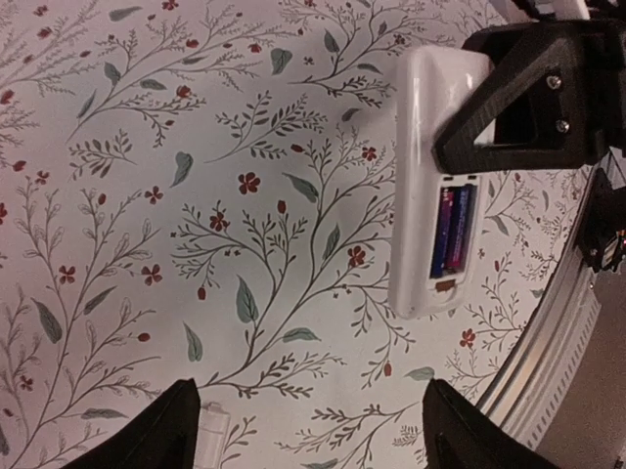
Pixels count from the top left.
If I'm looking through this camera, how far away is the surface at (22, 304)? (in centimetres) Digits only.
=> 16.8
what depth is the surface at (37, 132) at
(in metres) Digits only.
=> 0.192
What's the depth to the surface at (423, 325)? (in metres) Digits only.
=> 0.253
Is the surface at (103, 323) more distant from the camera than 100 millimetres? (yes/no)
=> Yes
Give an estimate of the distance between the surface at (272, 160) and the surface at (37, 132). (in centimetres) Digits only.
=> 19.3
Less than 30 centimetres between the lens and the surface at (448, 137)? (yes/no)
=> Yes
